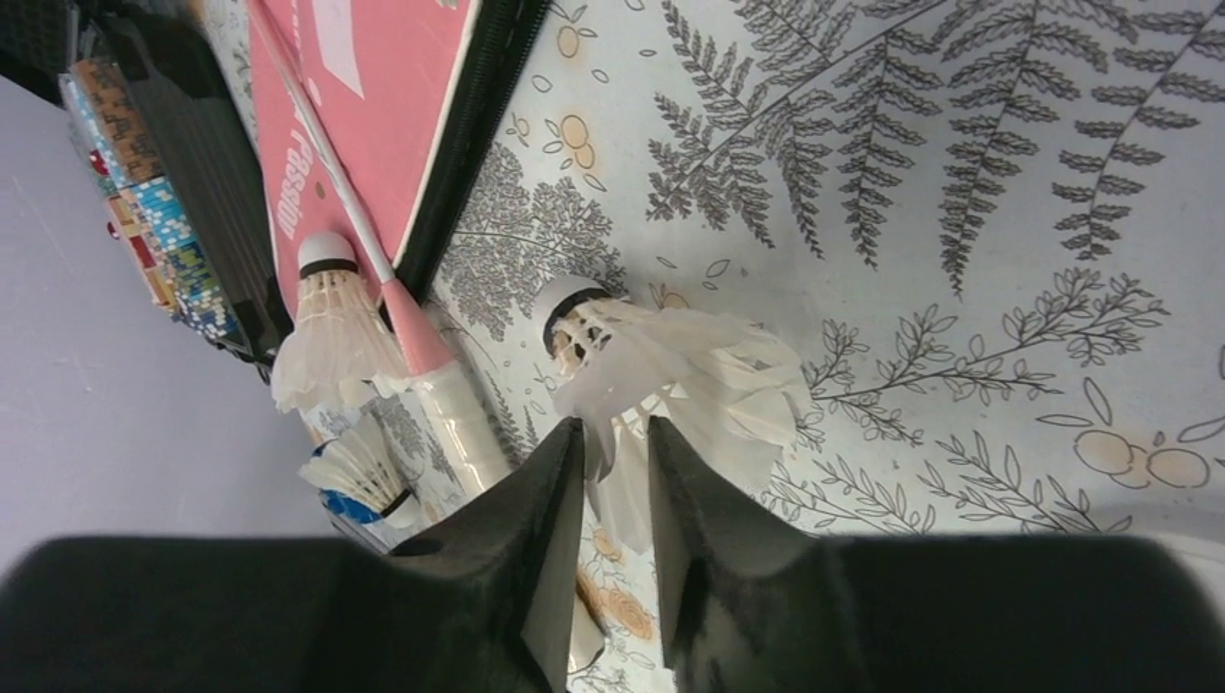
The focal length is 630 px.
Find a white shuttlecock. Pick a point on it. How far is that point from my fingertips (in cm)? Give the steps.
Where the fingertips would meet: at (614, 430), depth ≈ 14.9 cm
White shuttlecock: at (338, 354), depth ≈ 27.6 cm
Forward = object depth − fingertip depth = 27.6 − 14.9 = 12.7 cm
Right of the fingertips ≈ -12.3 cm
Down from the fingertips ≈ -1.8 cm
Distance = √(forward² + right² + down²) = √(12.7² + (-12.3)² + (-1.8)²) = 17.8 cm
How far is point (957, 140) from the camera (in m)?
0.113
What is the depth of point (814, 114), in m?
0.130
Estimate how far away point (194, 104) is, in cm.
37.3
